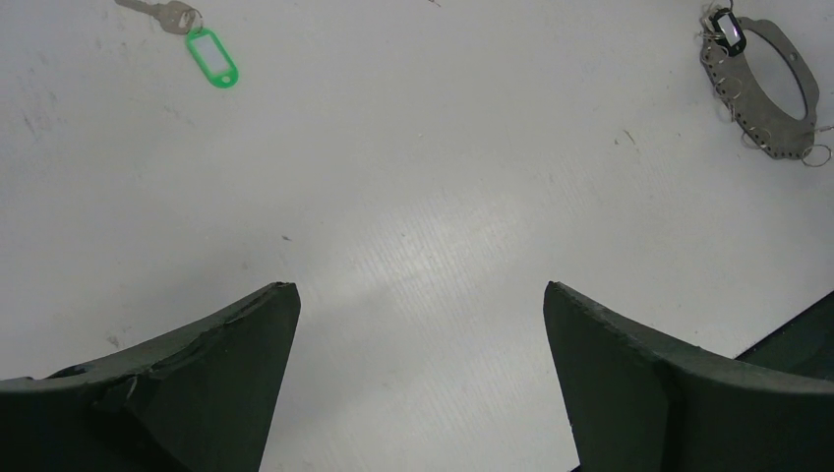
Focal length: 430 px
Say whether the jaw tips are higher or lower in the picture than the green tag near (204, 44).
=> lower
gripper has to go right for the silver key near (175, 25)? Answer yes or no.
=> no
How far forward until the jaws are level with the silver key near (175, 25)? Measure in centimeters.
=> approx. 24.5 centimeters
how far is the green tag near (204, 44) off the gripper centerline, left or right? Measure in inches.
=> left: 6.5 inches
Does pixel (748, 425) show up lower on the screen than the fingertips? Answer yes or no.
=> yes
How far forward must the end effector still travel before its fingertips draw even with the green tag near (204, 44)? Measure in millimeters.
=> approx. 236 millimeters
